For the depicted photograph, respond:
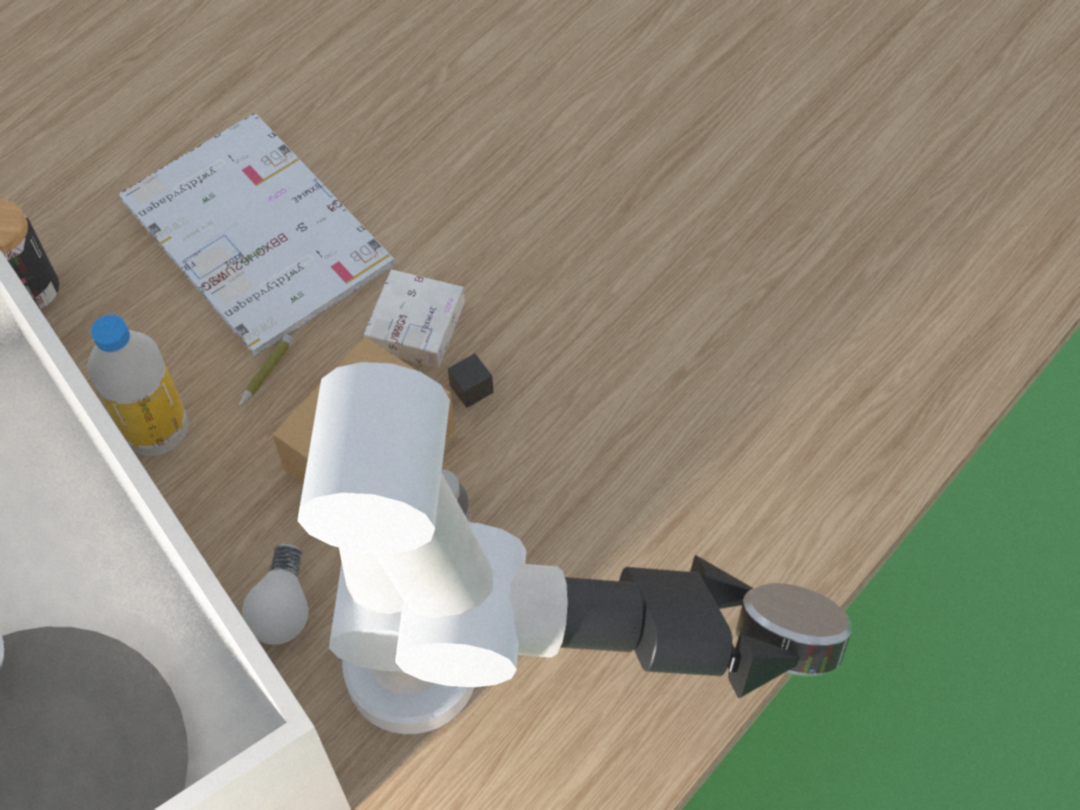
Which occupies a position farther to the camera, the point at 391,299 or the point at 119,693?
the point at 391,299

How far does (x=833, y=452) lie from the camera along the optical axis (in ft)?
4.652

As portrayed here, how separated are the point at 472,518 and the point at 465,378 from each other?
13.4 centimetres

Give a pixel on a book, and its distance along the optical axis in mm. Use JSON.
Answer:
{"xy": [256, 232], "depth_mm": 1542}

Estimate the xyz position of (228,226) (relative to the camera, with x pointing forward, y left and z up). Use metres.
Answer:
(1.547, 0.316, 0.181)

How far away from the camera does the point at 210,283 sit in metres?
1.511

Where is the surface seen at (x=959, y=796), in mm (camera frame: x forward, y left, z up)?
(2162, -596, -555)

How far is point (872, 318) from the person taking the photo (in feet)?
4.895

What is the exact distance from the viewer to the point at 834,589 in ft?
4.425

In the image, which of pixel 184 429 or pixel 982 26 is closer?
pixel 184 429

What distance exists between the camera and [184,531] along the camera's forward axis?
114.2cm

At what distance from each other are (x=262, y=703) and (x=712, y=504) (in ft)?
1.433

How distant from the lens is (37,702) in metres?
1.299

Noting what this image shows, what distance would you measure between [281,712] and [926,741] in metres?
1.380

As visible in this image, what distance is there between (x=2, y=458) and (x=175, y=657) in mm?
271

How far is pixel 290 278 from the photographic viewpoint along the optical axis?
4.964 ft

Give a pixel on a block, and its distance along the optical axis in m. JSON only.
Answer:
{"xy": [471, 380], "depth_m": 1.426}

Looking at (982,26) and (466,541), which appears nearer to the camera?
(466,541)

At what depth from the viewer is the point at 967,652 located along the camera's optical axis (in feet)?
7.446
